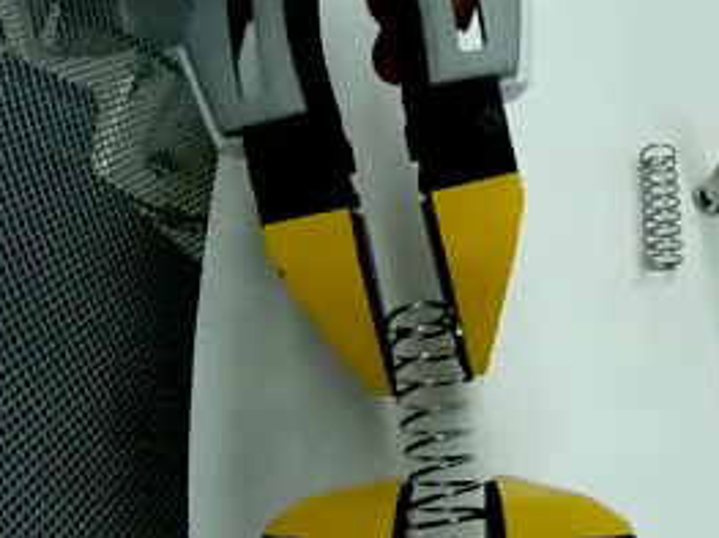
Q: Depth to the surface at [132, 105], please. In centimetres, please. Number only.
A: 26.3
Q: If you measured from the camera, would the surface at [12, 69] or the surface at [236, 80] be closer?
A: surface at [236, 80]
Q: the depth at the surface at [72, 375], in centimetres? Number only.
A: 21.3
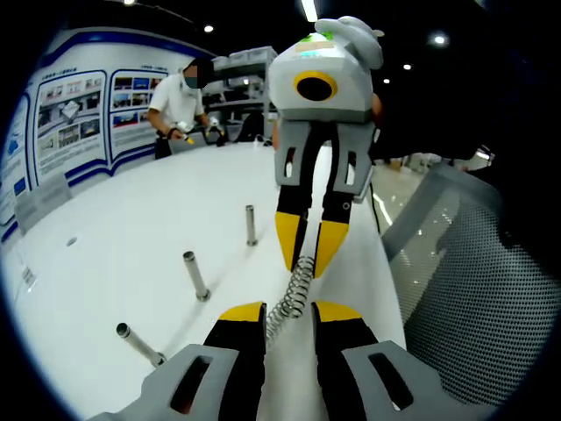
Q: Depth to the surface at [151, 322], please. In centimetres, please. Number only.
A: 12.8
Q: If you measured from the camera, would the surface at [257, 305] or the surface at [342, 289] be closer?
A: surface at [257, 305]
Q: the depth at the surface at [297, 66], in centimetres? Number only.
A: 8.2
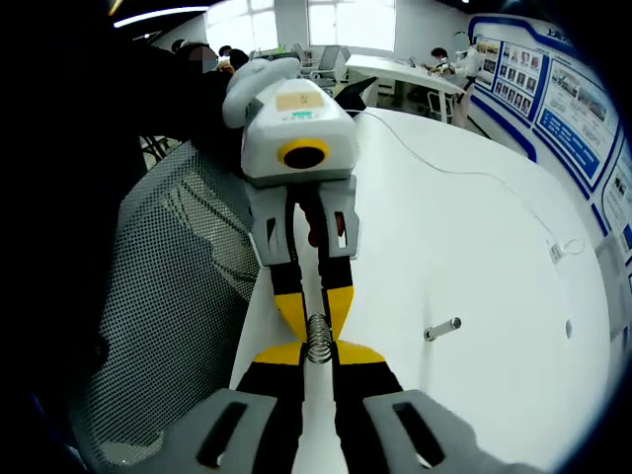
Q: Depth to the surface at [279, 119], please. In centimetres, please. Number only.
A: 9.2
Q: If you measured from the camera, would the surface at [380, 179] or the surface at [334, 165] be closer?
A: surface at [334, 165]
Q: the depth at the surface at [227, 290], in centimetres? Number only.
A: 24.5
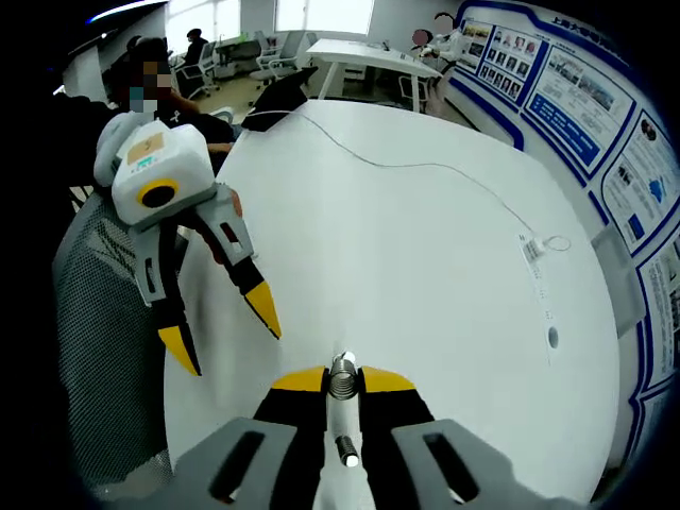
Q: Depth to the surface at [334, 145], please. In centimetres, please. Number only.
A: 40.3
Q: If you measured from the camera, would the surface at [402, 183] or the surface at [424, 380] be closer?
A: surface at [424, 380]
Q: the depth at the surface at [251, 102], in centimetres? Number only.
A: 203.8
